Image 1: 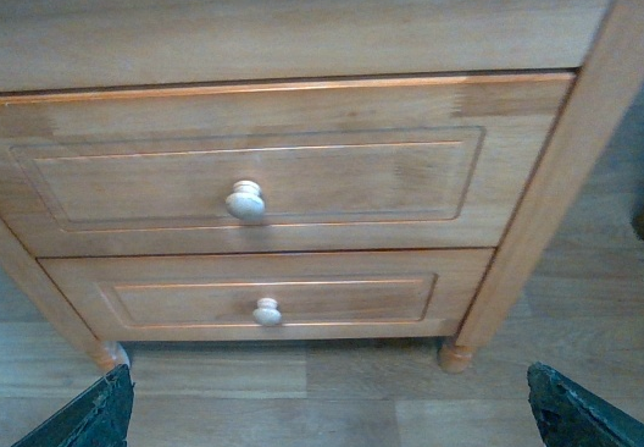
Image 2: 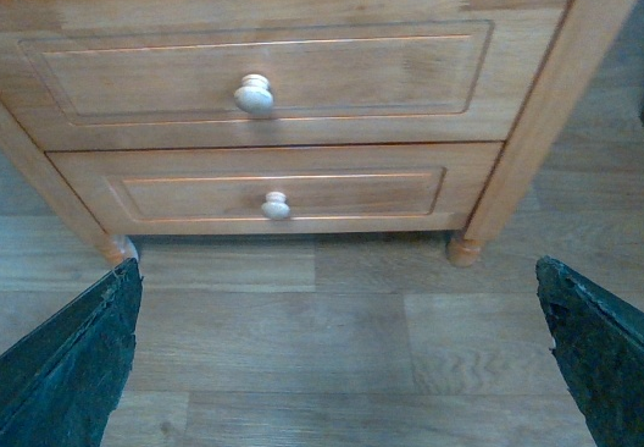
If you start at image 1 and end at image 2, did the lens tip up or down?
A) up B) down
B)
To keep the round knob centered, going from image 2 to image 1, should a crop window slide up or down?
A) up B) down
B)
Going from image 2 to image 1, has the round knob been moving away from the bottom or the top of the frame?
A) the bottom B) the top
B)
